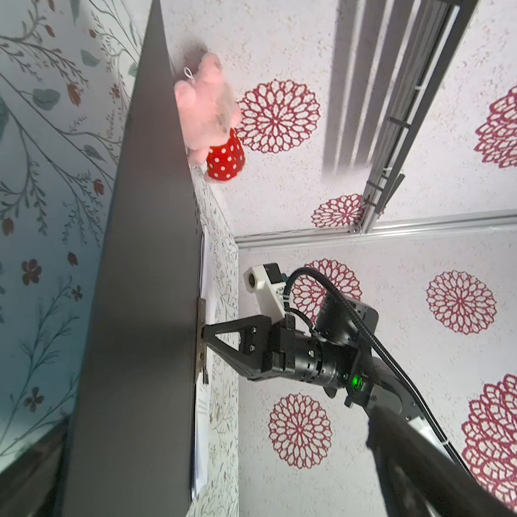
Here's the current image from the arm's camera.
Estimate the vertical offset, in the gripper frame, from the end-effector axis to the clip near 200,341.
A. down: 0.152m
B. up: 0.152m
A.

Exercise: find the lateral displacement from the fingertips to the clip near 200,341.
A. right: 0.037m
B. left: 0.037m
B.

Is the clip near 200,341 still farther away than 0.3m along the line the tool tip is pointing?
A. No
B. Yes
A.

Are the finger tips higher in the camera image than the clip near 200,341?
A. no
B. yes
A.

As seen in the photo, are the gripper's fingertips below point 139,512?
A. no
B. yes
A.

